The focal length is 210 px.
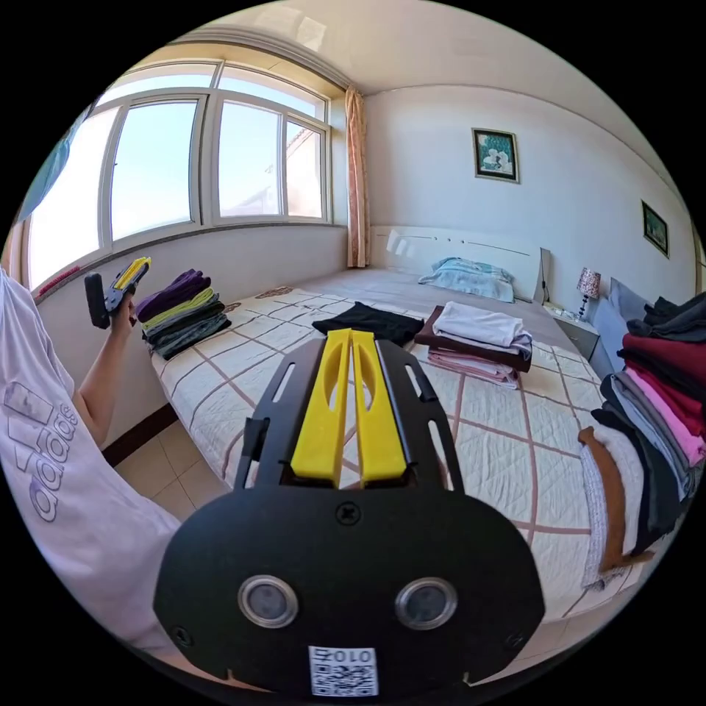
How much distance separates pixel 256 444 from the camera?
6.8 centimetres

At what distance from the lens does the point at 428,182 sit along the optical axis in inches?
60.24

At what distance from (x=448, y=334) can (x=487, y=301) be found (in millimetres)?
1100

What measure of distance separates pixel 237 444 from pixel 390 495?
1.353 feet

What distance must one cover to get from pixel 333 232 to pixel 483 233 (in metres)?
1.47

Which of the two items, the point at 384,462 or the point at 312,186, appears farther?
the point at 312,186

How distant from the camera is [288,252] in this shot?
1467mm

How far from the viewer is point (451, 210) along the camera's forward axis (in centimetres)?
158.0

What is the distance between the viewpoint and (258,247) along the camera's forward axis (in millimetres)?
1239

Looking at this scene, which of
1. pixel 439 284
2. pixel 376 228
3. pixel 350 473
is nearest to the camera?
pixel 350 473

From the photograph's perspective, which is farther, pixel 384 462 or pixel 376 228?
pixel 376 228

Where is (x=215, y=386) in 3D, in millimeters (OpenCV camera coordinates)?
(-377, 69, 493)

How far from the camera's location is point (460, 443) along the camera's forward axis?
33.8 centimetres

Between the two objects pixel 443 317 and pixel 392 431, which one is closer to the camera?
pixel 392 431

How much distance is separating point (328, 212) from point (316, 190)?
0.28 meters

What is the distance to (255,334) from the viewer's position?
765mm

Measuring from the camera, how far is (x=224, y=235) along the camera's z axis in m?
1.01

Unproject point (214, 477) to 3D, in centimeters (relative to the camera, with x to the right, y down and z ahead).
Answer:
(-69.4, 58.4, 80.4)

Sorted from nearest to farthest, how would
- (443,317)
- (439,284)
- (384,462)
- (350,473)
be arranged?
(384,462)
(350,473)
(443,317)
(439,284)

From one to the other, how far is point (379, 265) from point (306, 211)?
3.278 ft

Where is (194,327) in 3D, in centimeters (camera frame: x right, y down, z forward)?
(-66.6, -14.2, 71.7)

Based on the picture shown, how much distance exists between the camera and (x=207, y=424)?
404 millimetres

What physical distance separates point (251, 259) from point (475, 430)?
153.9 cm
